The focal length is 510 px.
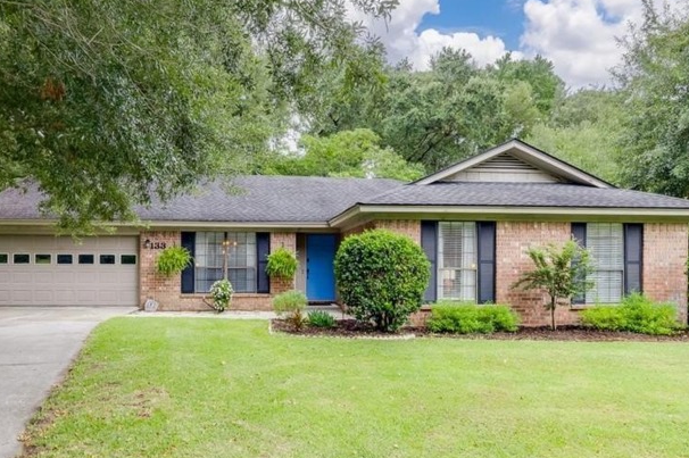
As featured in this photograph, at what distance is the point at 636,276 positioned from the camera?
451 inches

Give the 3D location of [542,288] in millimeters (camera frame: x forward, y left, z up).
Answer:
(10820, -4070, -1212)

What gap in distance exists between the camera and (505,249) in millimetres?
11117

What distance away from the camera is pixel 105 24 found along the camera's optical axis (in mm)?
4481

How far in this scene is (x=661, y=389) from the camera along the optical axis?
6.14 meters

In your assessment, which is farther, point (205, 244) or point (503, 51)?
point (503, 51)

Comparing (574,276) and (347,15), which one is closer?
(347,15)

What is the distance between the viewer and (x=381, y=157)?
2269cm

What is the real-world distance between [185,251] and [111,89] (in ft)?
28.8

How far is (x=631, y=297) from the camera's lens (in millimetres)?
10831

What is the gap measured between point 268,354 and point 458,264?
5159 millimetres

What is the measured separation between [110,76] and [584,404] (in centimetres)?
577

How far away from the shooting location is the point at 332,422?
463 cm

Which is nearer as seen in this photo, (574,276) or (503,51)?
(574,276)

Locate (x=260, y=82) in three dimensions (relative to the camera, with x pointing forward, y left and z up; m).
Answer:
(7.11, 1.20, 2.09)

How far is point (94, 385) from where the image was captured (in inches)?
225

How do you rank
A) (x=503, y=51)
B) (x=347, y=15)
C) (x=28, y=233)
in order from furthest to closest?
(x=503, y=51) → (x=28, y=233) → (x=347, y=15)

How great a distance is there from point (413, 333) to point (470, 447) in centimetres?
586

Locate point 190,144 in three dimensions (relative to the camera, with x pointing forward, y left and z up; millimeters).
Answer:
(5954, 1854, 1012)

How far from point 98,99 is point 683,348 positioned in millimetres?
9760

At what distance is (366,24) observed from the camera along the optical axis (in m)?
4.63

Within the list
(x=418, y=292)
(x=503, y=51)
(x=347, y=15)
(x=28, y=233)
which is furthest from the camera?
(x=503, y=51)

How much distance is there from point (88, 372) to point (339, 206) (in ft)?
31.5
